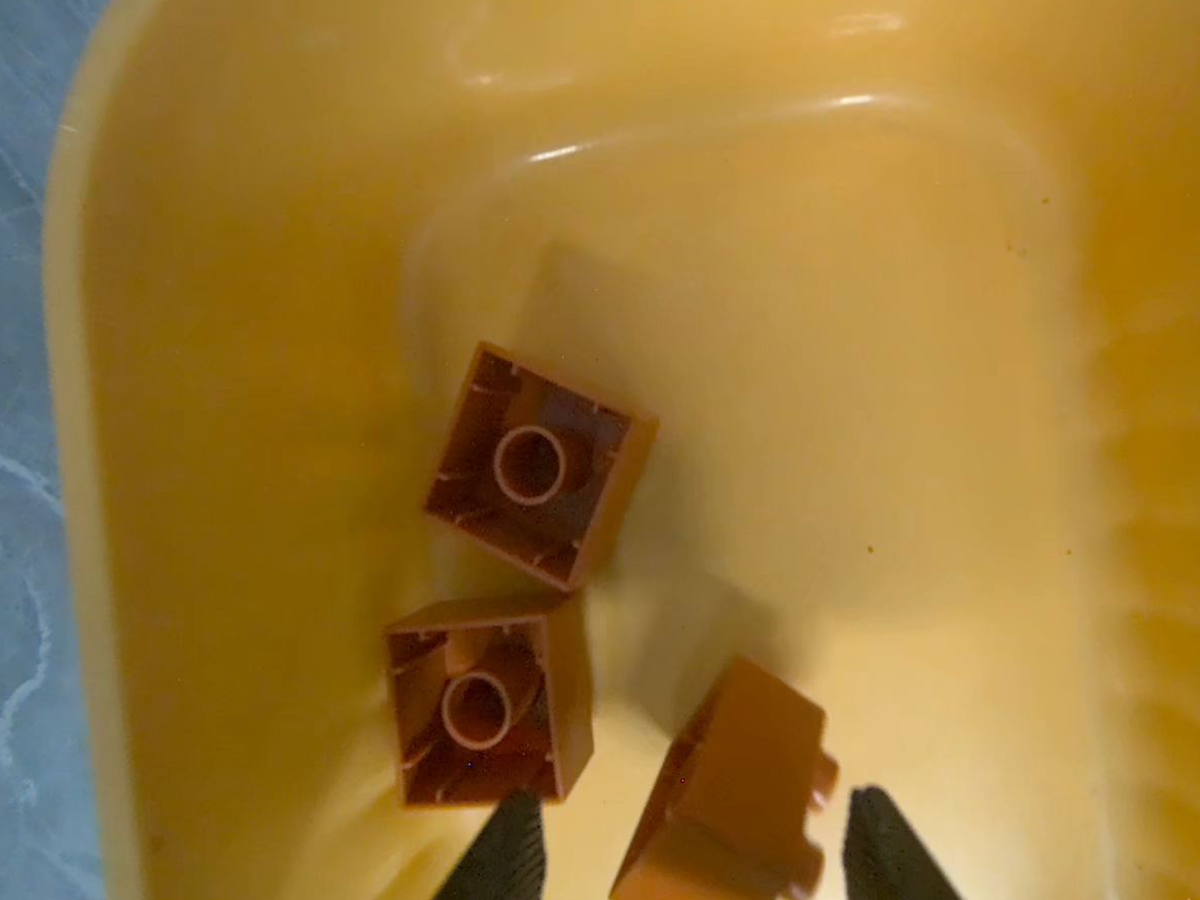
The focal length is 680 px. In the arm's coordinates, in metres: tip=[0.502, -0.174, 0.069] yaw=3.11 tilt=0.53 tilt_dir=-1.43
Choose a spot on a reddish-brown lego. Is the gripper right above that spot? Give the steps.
Reddish-brown lego: pixel (544, 453)
Where the gripper would land: (695, 834)
Error right in the image: about -0.031 m
Error up in the image: about 0.050 m
Image right, in the arm's axes = (cos(yaw), sin(yaw)) = (cos(3.11), sin(3.11)) = (-1.000, 0.032)
Image up, in the arm's axes = (-sin(yaw), cos(yaw)) = (-0.032, -1.000)
Move = error right * image right + error up * image up = -0.031 * (-1.000, 0.032) + 0.050 * (-0.032, -1.000) = (0.029, -0.051) m
New position = tip + move = (0.502, -0.174) + (0.029, -0.051) = (0.531, -0.225) m
Length of the move = sqrt(0.029^2 + (-0.051)^2) = 0.059 m
Lined up (within 0.02 m)? 0.059 >= 0.02, so no
